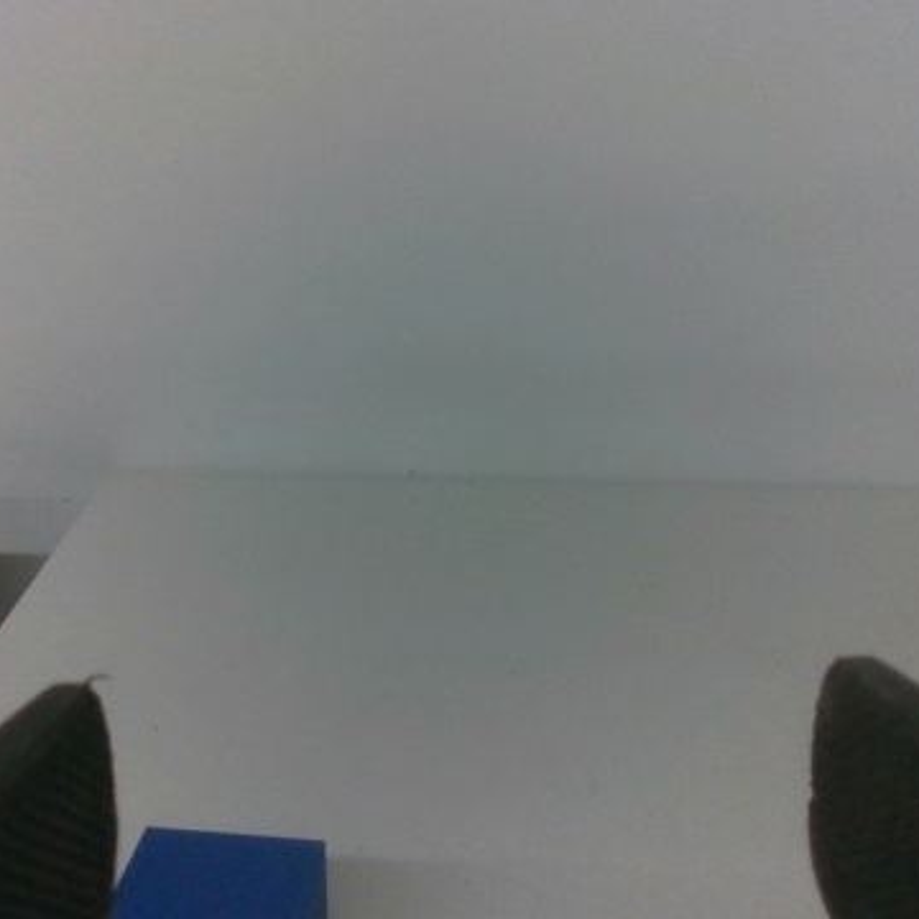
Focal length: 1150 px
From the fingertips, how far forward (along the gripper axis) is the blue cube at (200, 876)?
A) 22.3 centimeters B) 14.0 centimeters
B
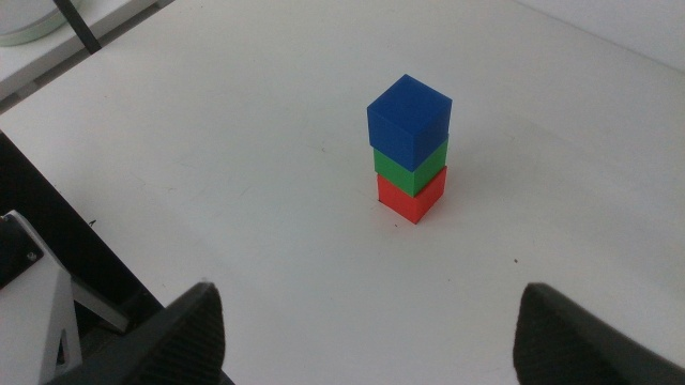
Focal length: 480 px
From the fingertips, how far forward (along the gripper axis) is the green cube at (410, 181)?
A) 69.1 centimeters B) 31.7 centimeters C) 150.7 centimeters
B
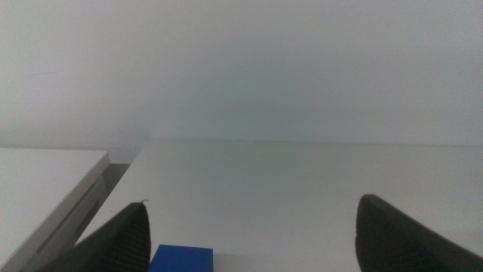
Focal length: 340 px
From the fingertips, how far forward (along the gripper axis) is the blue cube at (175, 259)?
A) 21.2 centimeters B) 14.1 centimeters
B
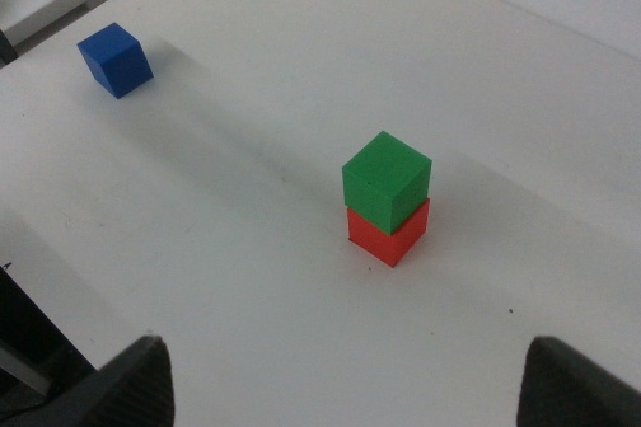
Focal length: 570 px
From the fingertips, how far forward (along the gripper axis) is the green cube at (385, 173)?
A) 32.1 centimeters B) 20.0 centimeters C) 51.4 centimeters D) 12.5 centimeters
A
